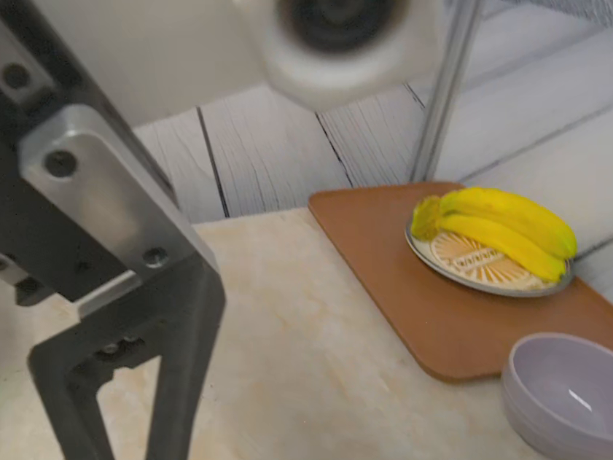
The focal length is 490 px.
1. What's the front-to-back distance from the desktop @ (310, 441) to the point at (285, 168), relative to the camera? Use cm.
Roughly 40.6 cm.
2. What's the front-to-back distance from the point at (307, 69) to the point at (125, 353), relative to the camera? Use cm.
Roughly 3.2 cm.
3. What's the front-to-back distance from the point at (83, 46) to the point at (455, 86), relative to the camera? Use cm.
Roughly 67.6 cm.
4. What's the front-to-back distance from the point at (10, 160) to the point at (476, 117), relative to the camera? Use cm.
Roughly 70.7 cm.
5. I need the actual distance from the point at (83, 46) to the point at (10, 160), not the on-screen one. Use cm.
About 2.9 cm.
